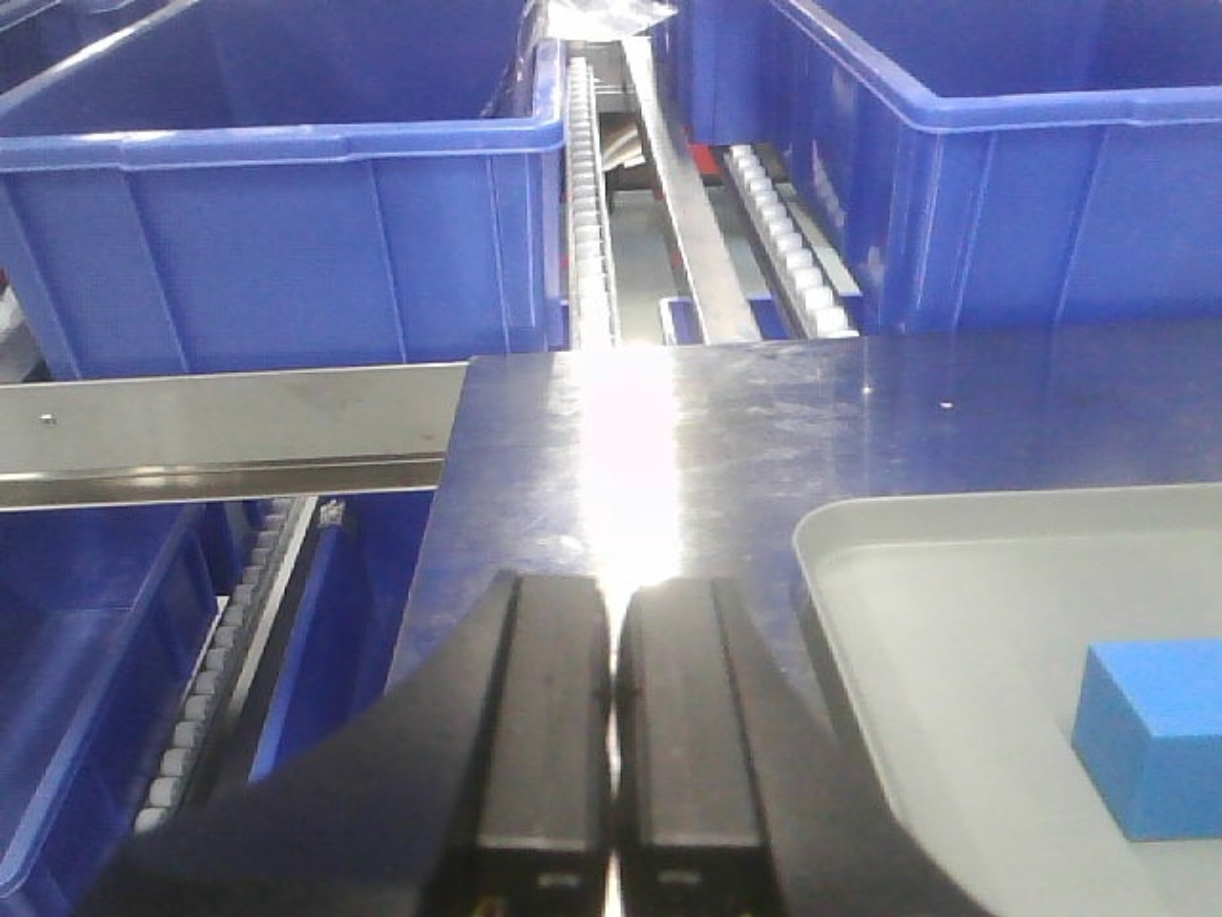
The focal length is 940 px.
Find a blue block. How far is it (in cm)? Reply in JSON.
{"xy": [1158, 736], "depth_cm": 20.6}
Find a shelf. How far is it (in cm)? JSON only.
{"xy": [228, 423], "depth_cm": 61.6}
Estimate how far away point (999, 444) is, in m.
0.462
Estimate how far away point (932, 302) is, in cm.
58.6
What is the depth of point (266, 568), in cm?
124.6
